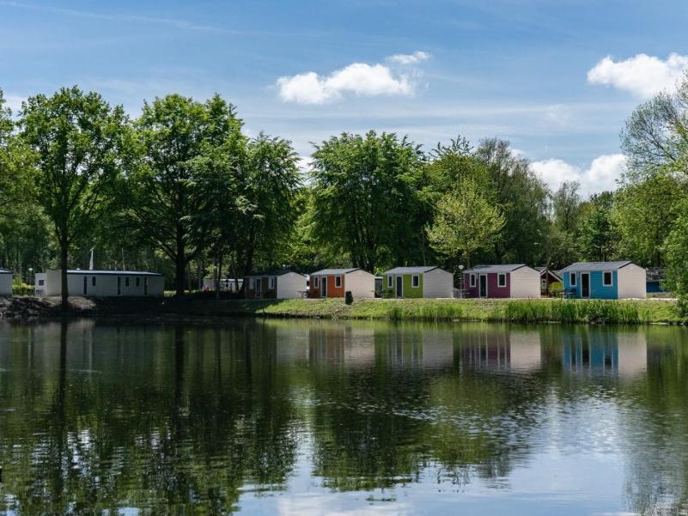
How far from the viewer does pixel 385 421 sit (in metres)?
19.8

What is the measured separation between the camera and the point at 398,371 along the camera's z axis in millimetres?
30013

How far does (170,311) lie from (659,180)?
43.9 metres

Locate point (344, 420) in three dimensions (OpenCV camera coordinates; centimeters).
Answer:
(1, 373, 2001)

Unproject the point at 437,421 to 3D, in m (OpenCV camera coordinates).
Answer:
(2.13, 3.74, 19.68)

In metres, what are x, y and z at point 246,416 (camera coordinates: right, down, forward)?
(-2.25, 3.72, 20.56)

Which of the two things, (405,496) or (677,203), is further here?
(677,203)

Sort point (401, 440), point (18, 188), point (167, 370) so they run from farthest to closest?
point (18, 188), point (167, 370), point (401, 440)

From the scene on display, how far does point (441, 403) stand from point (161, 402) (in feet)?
23.8

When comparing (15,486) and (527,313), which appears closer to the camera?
(15,486)

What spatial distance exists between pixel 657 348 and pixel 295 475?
89.0ft

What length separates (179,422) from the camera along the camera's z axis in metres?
19.7

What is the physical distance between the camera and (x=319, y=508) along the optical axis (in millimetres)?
12511

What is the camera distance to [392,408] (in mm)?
21744

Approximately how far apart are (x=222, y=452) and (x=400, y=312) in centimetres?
4998

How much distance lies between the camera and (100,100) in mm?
73855

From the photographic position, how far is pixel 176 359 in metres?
35.4

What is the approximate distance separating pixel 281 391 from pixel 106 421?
6.23 metres

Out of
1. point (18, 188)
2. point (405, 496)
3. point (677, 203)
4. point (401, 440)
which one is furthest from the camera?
point (18, 188)

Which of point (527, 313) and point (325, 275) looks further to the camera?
point (325, 275)

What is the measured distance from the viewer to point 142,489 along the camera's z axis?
13.7 meters

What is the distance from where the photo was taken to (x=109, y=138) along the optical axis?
240 feet

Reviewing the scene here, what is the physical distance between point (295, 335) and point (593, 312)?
1942 cm
